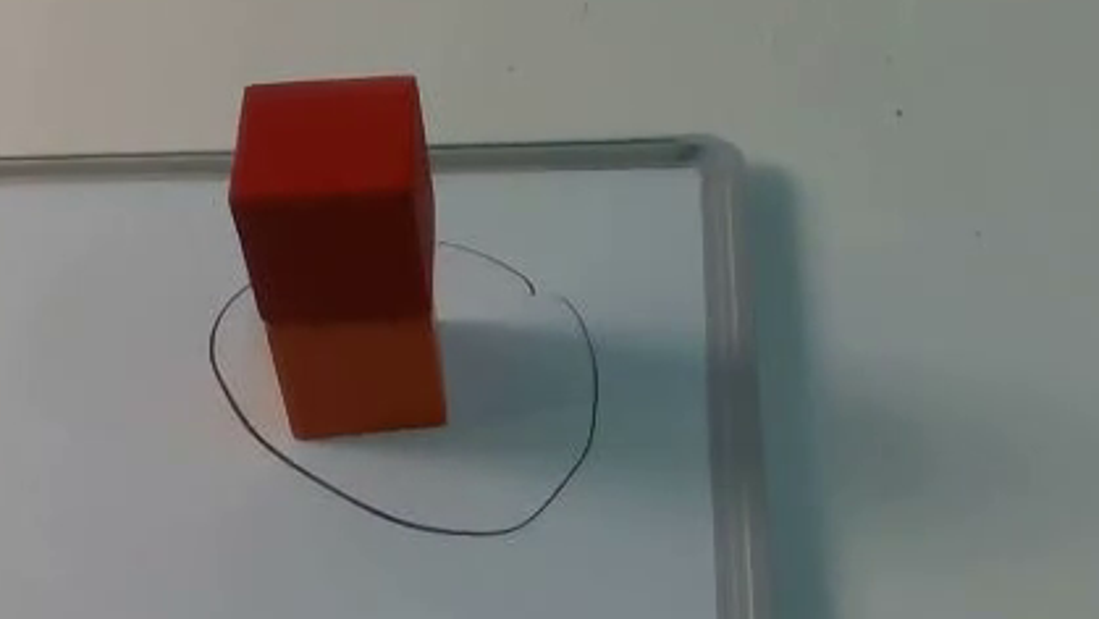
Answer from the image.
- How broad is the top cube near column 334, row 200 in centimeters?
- about 5.4 centimeters
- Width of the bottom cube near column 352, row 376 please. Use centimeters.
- about 4.9 centimeters
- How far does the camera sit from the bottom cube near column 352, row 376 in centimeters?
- about 48.2 centimeters
